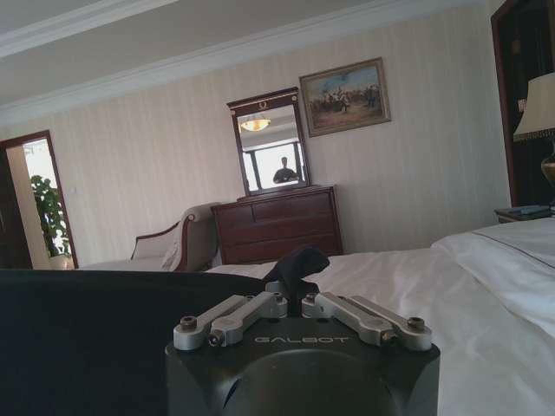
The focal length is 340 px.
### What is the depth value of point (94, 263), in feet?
roughly 13.6 feet

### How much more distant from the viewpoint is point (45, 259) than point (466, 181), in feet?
roughly 5.3 feet

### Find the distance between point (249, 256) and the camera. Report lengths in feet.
roughly 10.5 feet

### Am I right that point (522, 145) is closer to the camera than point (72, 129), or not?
yes

